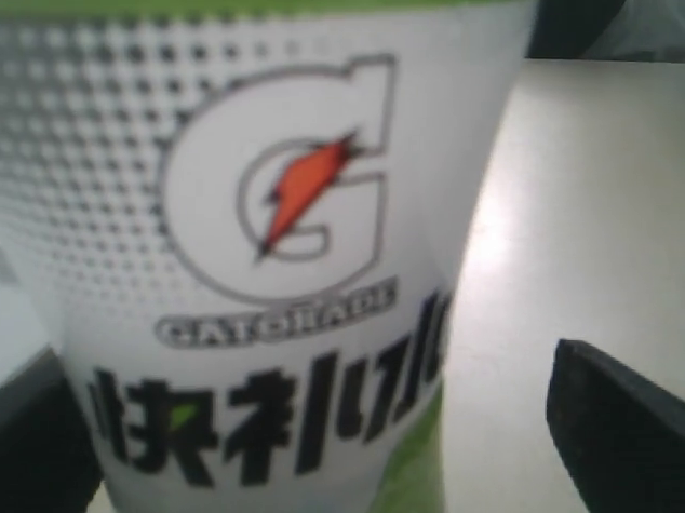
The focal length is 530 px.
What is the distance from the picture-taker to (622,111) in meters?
0.46

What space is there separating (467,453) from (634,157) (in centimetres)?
29.4

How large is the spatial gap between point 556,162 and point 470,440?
0.26 metres

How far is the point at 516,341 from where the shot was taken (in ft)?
0.71

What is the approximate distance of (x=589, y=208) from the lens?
1.020ft

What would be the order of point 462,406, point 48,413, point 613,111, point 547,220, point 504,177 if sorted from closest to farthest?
point 48,413 → point 462,406 → point 547,220 → point 504,177 → point 613,111

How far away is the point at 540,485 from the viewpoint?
0.535 ft

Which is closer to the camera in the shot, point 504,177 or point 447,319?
point 447,319

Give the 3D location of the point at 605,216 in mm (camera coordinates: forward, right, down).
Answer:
(303, 149, -23)

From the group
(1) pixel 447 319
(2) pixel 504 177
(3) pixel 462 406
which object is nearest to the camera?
(3) pixel 462 406

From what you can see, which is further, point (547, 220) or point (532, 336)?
point (547, 220)

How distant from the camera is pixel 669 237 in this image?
11.09 inches

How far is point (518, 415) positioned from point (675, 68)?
579 millimetres

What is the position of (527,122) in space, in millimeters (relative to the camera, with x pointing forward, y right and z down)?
(446, 156, -113)

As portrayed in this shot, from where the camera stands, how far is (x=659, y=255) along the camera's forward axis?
267mm

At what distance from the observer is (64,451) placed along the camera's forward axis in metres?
0.08

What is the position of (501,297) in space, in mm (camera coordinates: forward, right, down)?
(241, 71, 18)

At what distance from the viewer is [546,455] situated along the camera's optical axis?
0.17 m

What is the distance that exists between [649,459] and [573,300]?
0.17 meters

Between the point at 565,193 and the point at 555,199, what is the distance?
10 millimetres

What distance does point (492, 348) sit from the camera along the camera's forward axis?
0.21 metres

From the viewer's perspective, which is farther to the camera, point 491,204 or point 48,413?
point 491,204

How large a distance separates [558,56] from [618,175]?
1.158 ft
